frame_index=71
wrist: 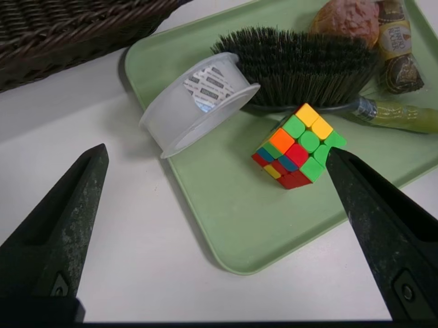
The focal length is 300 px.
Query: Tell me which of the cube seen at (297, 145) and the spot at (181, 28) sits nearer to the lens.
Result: cube seen at (297, 145)
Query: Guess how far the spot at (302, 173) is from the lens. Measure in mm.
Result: 272
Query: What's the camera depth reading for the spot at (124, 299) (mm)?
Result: 267
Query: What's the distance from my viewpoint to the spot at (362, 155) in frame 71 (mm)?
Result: 350
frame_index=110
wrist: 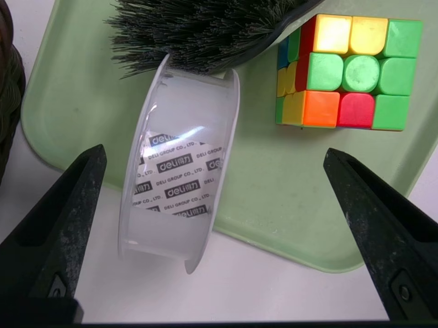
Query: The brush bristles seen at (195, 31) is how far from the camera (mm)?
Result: 135
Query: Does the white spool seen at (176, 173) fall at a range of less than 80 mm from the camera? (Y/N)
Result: N
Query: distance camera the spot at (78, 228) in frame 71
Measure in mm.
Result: 87
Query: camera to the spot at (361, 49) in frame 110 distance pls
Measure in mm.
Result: 153
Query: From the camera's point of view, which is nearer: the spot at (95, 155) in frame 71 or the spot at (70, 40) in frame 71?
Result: spot at (95, 155) in frame 71
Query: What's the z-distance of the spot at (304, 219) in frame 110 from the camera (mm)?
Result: 225
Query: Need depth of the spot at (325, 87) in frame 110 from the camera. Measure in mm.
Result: 154
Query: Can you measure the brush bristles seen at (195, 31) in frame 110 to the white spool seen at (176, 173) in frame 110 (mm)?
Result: 68
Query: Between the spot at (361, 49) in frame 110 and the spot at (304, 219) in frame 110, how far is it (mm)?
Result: 122
